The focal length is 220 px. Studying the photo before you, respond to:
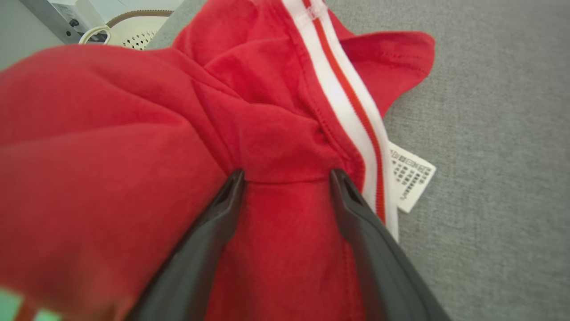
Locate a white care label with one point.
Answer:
(411, 176)

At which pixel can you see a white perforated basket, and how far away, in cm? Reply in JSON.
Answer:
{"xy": [133, 31], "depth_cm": 48.0}

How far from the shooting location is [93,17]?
17.53 inches

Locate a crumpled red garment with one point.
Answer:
[133, 133]

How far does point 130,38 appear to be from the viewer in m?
0.490
